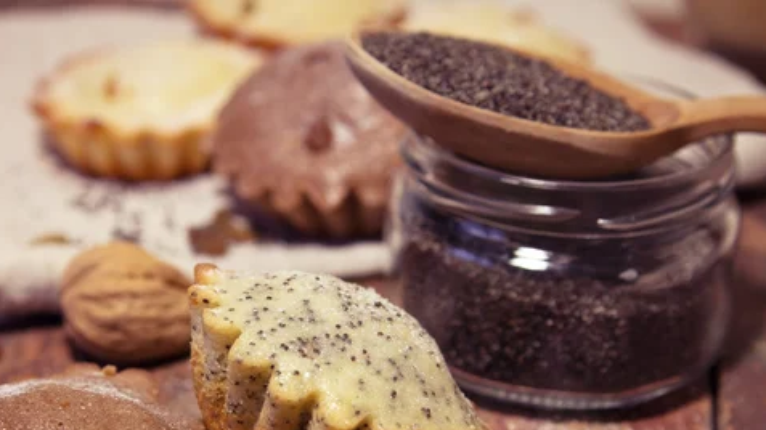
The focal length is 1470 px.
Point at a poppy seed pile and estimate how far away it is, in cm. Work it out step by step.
Position in the image: (500, 81)
Endpoints: (362, 39), (647, 125)
Size in the image = √((647 - 362)² + (125 - 39)²) = 298 px
Physical size ≈ 7.2 cm
Distance from the camera = focal length × physical size / size in the image = 1470 × 7.2 / 298 = 35.5 cm
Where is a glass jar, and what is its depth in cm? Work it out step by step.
Position in the image: (567, 275)
Endpoints: (400, 265), (728, 284)
Size in the image = √((728 - 400)² + (284 - 265)²) = 329 px
Physical size ≈ 7.8 cm
Distance from the camera = focal length × physical size / size in the image = 1470 × 7.8 / 329 = 34.9 cm
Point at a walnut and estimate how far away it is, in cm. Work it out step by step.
Position in the image: (126, 305)
Endpoints: (65, 273), (188, 339)
Size in the image = √((188 - 65)² + (339 - 273)²) = 140 px
Physical size ≈ 3.5 cm
Distance from the camera = focal length × physical size / size in the image = 1470 × 3.5 / 140 = 36.8 cm
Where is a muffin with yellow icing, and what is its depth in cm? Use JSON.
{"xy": [328, 390], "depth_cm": 29.4}
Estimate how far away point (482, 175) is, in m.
0.348
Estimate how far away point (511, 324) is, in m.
0.346
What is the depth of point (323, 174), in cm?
41.1
